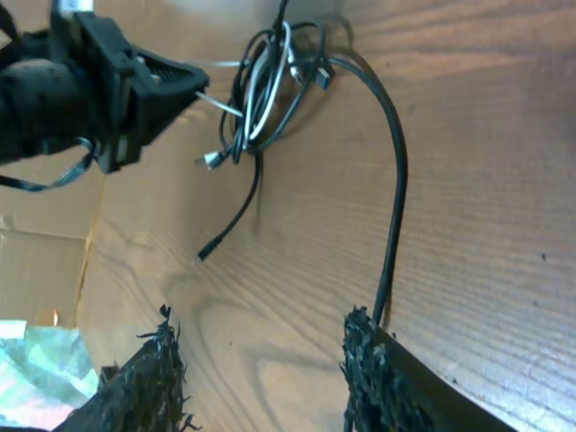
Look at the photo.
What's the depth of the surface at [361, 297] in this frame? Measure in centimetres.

Approximately 24.0 centimetres

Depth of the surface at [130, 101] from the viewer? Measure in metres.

Approximately 0.235 metres

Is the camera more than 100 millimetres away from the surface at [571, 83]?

Yep

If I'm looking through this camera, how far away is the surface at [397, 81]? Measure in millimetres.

Approximately 247 millimetres

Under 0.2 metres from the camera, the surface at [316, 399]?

Nope

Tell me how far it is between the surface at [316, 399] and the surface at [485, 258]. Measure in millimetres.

Approximately 139 millimetres

